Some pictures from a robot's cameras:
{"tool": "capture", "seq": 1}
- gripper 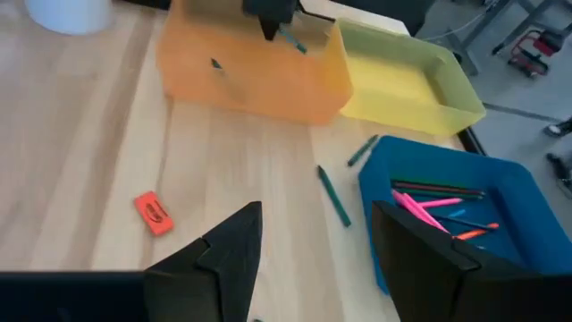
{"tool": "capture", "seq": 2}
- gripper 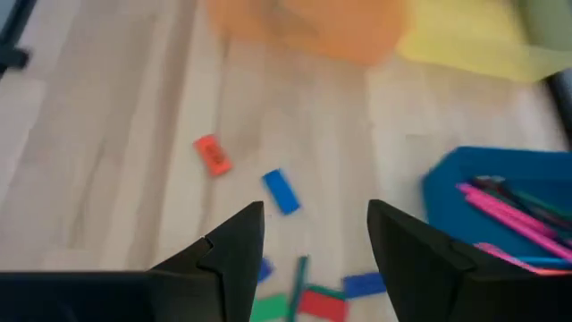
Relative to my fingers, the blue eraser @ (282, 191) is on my left.
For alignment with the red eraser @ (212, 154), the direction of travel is left.
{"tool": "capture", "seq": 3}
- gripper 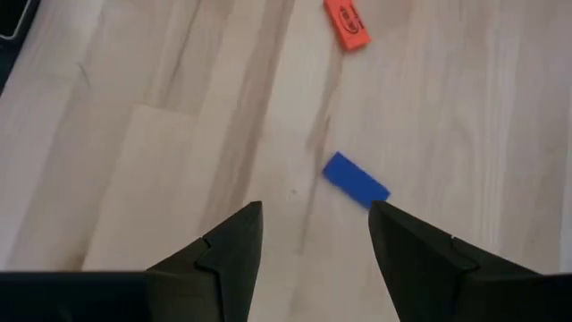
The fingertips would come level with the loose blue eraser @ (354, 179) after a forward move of 0.09 meters.
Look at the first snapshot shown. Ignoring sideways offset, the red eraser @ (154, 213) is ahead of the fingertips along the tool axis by 0.15 meters.
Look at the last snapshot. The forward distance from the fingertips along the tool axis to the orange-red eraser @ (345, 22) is 0.15 meters.
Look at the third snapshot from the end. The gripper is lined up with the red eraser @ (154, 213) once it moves 0.14 meters left and 0.09 meters down.
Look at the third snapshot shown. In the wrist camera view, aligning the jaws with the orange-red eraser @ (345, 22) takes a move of 0.03 meters right and 0.08 meters up.
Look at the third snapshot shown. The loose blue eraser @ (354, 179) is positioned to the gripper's right.
